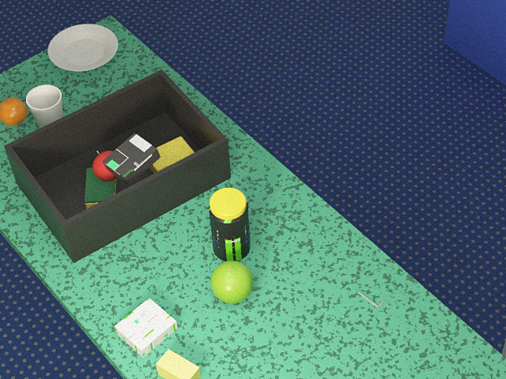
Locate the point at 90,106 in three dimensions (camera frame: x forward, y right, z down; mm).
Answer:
(2118, -344, -177)

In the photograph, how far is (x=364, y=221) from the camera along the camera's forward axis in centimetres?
301.7

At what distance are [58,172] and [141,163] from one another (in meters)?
0.246

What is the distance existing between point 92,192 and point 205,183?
0.234 metres

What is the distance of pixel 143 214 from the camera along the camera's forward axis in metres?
2.037

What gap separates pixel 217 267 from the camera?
190.9 cm

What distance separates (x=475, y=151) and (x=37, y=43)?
5.199 feet

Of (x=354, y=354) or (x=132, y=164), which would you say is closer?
(x=354, y=354)

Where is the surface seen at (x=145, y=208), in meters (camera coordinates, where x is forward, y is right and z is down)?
(2.026, -0.219, 0.038)

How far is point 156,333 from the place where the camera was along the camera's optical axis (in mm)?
1861

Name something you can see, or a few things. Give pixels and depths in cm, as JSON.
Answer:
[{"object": "plate", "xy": [82, 47], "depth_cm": 241.0}, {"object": "jar", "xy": [229, 224], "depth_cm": 189.3}]

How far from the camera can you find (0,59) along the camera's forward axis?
11.587ft

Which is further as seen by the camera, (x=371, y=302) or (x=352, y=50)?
(x=352, y=50)

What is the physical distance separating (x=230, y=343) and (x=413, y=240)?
1217mm

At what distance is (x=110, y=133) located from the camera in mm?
2201

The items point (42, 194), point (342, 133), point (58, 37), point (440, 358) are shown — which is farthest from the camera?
point (342, 133)

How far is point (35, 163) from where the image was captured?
6.968ft

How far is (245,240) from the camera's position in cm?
195.6
